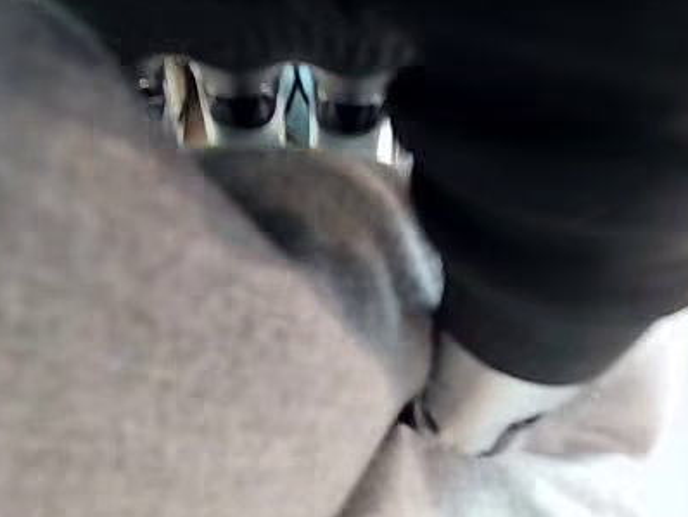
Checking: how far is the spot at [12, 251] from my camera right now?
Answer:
0.046 m
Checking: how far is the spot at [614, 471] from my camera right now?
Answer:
0.106 m
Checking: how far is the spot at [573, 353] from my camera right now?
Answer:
0.076 m
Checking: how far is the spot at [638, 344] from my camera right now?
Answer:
0.087 m
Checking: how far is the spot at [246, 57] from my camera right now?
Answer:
0.069 m
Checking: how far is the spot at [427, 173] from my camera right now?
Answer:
0.063 m
